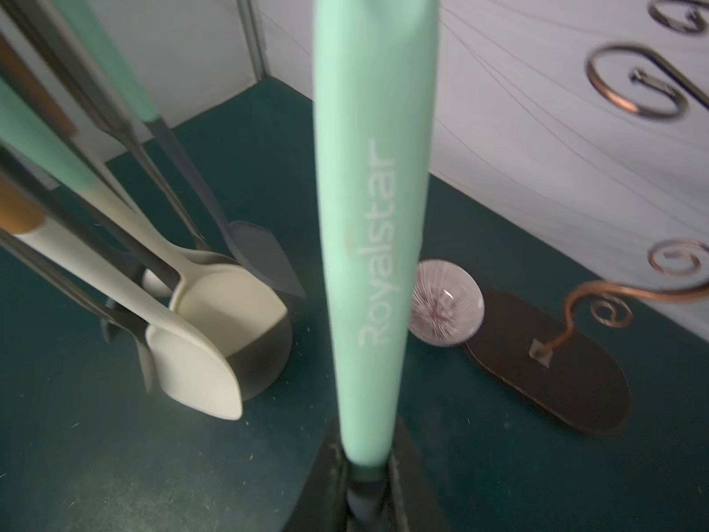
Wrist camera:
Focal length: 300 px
Query: Is the spot at pixel [513, 98] nearer the camera than the spot at pixel [117, 450], or is it the reverse?
Result: The spot at pixel [117, 450].
Query: Of the spot at pixel [613, 395] and the spot at pixel [48, 318], which one is farther from the camera?
Result: The spot at pixel [48, 318].
Query: What's the z-distance of the spot at pixel [691, 128] from the camera in mm?
Result: ~331 mm.
Query: Who's farther from the camera here, the spot at pixel [64, 251] or the spot at pixel [589, 406]?
Result: The spot at pixel [589, 406].
Query: What's the spatial distance between the spot at pixel [48, 318] and the spot at pixel [64, 251] in mm?
Result: ~408 mm.
Query: What is the Euclidean distance between the spot at pixel [117, 450] and the spot at pixel [589, 406] in mm?
Result: ~564 mm.
